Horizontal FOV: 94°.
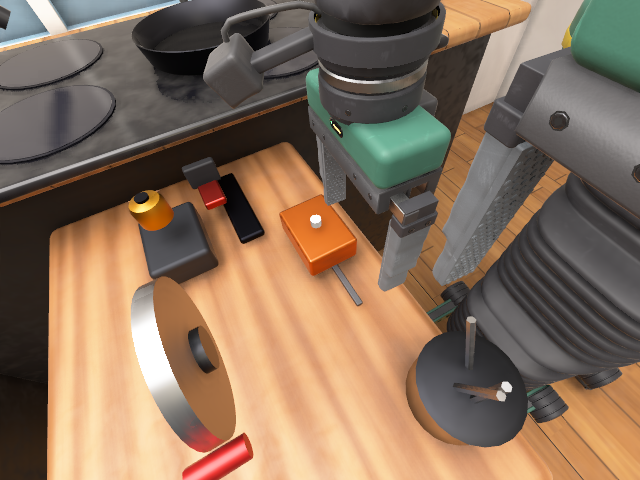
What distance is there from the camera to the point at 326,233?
0.437 meters

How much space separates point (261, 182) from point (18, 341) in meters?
0.742

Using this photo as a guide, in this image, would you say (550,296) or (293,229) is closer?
(293,229)

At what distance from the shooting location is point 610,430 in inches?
37.30

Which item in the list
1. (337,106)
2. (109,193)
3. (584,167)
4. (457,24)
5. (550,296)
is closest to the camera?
(584,167)

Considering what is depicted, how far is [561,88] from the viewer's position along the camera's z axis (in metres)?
0.068

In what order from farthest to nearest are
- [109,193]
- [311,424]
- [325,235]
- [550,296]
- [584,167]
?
[109,193] → [550,296] → [325,235] → [311,424] → [584,167]

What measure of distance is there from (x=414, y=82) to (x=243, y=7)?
66.3 centimetres

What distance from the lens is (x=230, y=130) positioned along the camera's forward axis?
60.7 centimetres

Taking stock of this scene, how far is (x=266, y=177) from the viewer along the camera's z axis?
58.8 cm

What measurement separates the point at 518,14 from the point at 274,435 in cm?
97.5

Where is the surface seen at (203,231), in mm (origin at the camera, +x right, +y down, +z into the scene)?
(-182, -13, 464)

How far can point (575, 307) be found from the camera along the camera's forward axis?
0.500 m

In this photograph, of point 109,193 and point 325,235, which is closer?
point 325,235

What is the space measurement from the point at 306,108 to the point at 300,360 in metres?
0.522

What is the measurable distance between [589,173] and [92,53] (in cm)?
84.1

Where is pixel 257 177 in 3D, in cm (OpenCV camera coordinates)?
(-12.4, -12.4, 58.9)

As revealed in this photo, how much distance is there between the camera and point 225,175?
1.892 feet

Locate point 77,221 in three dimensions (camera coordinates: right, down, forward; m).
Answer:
(-0.453, -0.035, 0.555)

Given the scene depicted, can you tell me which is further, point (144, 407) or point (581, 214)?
point (581, 214)

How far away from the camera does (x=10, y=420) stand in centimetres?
75.6

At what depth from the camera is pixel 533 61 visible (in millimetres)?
85

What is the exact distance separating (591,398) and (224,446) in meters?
1.330
